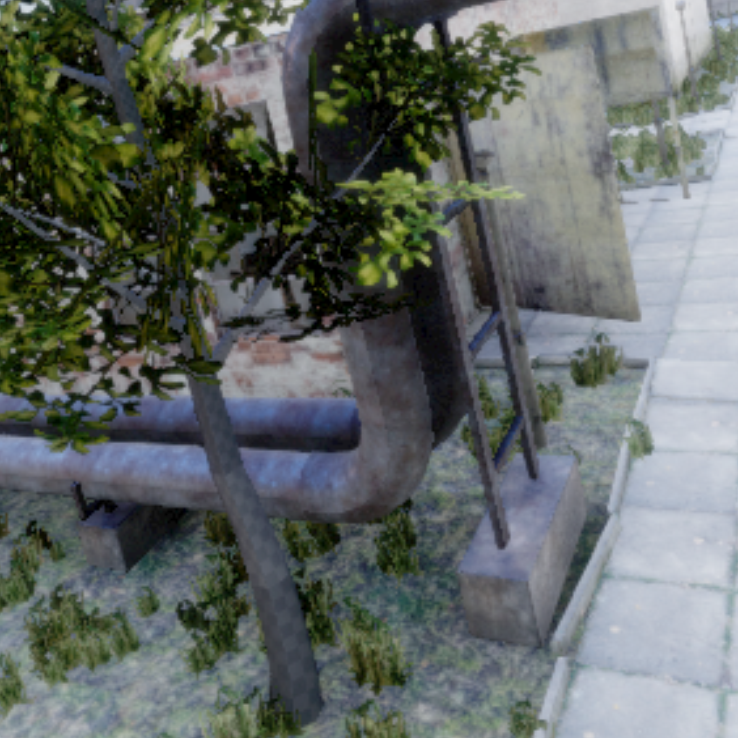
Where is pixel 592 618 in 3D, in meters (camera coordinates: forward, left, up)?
(7.29, -1.71, -1.84)

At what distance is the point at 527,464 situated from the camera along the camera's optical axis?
8.00 m

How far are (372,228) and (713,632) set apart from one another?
4.16 meters

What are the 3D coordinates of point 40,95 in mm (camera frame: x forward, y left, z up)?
(3961, 1673, 1381)

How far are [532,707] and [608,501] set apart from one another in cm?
253

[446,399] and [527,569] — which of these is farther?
[446,399]

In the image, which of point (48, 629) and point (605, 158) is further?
point (605, 158)

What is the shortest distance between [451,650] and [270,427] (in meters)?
2.78

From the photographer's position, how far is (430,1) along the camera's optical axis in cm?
526

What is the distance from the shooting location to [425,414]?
700cm

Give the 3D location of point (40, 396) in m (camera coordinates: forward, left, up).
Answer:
(4.70, 1.84, -0.13)

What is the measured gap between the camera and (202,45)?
5.68m

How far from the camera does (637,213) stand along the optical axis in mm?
17031

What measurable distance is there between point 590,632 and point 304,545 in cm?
281

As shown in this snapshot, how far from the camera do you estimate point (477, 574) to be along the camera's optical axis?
23.2ft

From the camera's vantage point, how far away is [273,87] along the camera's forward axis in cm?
968

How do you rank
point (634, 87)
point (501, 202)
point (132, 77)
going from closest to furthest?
point (132, 77)
point (501, 202)
point (634, 87)

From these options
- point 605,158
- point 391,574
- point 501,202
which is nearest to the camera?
point 391,574

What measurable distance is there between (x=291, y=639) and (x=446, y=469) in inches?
136

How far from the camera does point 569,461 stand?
8.20 m

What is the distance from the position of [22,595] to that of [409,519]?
409cm

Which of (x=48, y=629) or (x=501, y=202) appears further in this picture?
(x=501, y=202)

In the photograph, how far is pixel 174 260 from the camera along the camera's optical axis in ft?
15.8
